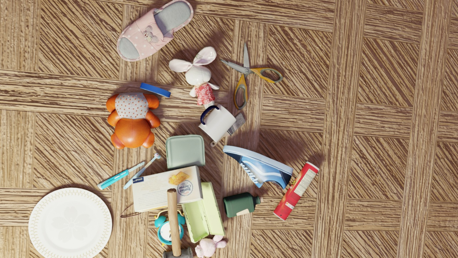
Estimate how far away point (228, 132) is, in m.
1.09
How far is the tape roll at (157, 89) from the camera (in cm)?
100.9
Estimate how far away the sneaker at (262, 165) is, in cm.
106.7
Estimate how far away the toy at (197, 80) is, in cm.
104.1
